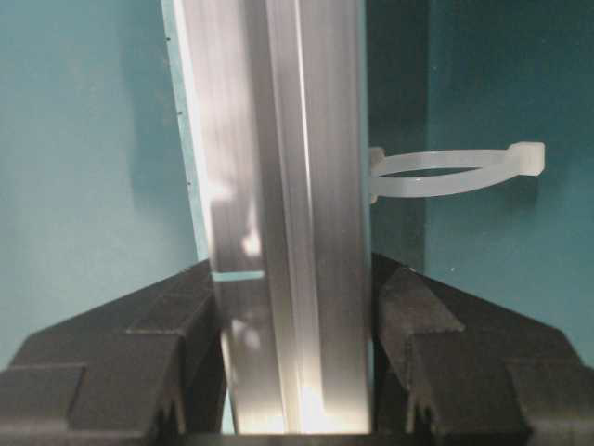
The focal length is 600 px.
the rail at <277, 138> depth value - 0.11 metres
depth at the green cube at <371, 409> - Not in frame
